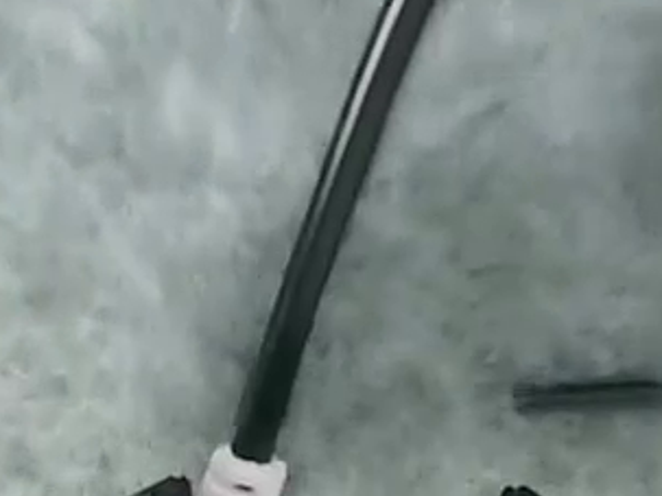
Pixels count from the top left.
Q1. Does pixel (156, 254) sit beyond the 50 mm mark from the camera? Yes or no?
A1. yes

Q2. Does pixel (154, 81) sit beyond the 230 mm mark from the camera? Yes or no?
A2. no

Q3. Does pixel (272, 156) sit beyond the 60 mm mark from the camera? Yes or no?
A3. yes

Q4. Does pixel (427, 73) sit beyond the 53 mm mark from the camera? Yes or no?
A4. yes

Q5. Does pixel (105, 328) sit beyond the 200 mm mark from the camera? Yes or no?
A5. no

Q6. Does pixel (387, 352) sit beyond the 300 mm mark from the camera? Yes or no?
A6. no

